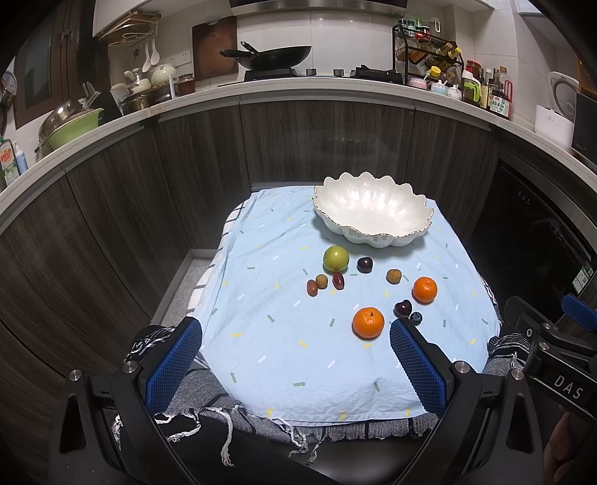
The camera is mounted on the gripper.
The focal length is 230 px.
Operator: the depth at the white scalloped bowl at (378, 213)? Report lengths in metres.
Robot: ~0.568 m.
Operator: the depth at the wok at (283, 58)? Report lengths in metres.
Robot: ~0.667 m.
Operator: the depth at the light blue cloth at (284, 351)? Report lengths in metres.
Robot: ~0.308 m.
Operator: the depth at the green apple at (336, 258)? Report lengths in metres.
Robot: ~0.402 m.
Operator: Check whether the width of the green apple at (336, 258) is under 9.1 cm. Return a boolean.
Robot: True
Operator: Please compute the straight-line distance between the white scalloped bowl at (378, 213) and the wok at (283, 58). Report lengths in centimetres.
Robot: ~73.1 cm.
